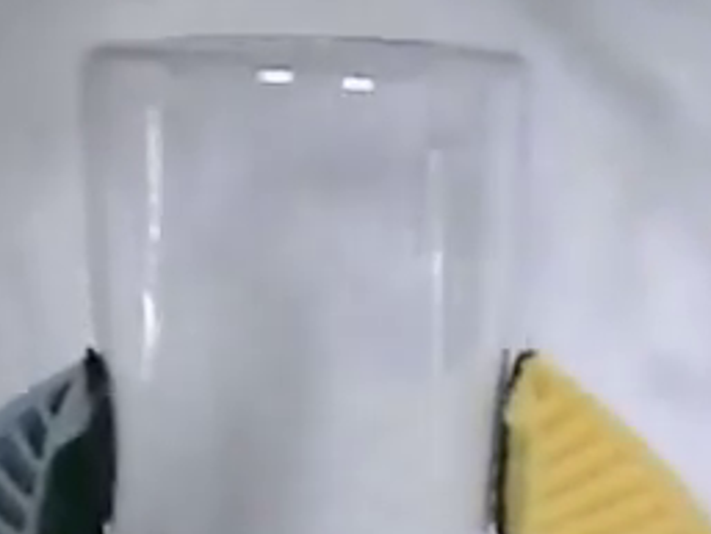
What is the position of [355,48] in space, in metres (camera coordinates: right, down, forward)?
(0.000, -0.027, 0.154)

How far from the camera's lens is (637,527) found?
0.109 m

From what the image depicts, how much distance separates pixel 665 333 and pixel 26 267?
0.085 meters

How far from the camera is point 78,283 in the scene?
0.547 ft

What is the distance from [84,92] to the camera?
0.520ft

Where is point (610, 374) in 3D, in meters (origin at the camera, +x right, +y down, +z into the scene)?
(0.033, 0.014, 0.168)

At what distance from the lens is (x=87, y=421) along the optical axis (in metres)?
0.116

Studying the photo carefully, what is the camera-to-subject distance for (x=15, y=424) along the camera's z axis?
4.48 inches

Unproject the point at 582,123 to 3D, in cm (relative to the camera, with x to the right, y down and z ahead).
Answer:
(2.8, -1.8, 15.8)

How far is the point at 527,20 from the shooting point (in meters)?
0.155

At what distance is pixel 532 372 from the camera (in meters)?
0.131

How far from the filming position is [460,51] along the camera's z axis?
15.7 cm

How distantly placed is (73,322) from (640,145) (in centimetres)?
7.8

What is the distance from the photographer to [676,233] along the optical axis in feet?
0.533
